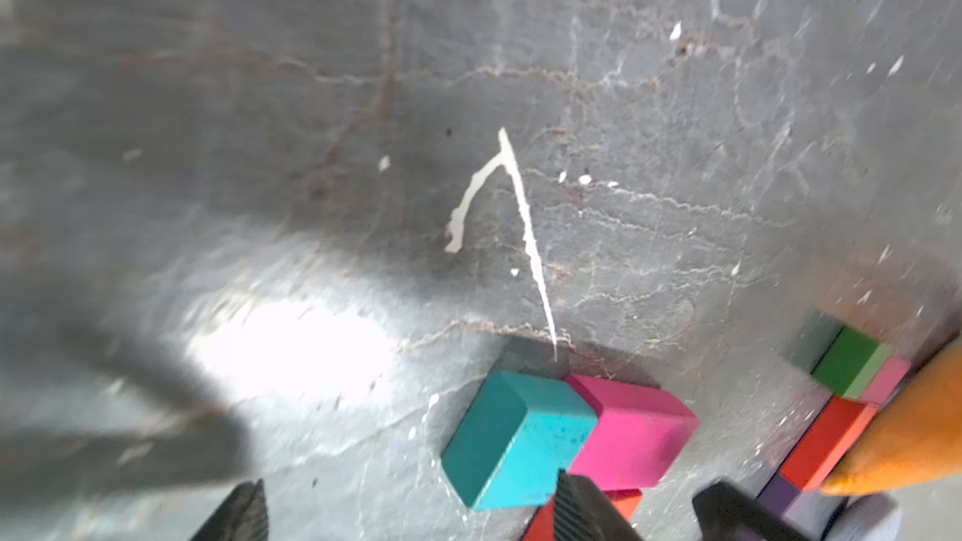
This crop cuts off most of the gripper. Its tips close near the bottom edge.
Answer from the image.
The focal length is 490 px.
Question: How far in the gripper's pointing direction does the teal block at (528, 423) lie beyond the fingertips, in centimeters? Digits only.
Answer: 2.0

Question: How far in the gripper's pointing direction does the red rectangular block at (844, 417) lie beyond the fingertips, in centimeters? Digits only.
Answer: 14.0

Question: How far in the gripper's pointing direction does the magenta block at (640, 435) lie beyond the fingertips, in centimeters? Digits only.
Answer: 4.1

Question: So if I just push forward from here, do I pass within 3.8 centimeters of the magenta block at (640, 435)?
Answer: no

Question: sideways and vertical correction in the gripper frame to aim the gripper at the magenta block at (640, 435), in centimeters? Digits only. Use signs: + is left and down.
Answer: [-6.7, 2.5]

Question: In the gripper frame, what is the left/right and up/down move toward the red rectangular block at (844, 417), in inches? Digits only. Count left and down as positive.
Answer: [-9.6, 4.8]

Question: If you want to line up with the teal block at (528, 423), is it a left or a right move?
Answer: right

